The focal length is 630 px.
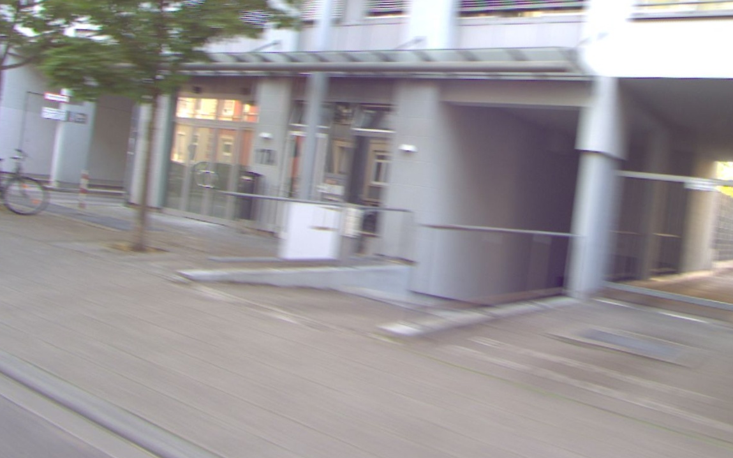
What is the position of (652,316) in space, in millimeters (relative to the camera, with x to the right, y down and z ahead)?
(4404, 1315, 9224)

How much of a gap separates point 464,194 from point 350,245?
336 centimetres

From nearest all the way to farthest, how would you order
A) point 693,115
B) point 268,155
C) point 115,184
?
1. point 693,115
2. point 268,155
3. point 115,184

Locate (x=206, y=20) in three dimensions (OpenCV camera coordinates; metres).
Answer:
(-2.18, -2.78, 9.05)

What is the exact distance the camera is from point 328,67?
1168 centimetres

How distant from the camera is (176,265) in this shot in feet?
30.3

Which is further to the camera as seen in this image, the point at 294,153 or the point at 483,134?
the point at 294,153

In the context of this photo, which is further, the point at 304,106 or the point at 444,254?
the point at 304,106

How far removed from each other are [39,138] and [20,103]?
129 cm

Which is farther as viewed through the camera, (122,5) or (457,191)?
(457,191)

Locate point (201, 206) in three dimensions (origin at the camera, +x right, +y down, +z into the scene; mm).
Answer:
(-3997, -537, 16349)

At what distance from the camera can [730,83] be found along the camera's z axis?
874 cm

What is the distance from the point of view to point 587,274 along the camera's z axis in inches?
393

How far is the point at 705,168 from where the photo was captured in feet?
54.6

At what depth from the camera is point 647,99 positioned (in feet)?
35.7

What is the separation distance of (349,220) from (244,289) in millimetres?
2445

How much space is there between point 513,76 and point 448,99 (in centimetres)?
160

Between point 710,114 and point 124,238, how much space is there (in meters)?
10.9

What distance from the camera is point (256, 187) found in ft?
45.8

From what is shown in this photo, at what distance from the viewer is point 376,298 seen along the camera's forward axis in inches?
419

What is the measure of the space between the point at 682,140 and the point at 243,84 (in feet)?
34.5

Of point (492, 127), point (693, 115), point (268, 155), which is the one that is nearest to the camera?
point (693, 115)

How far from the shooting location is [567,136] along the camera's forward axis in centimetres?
1556
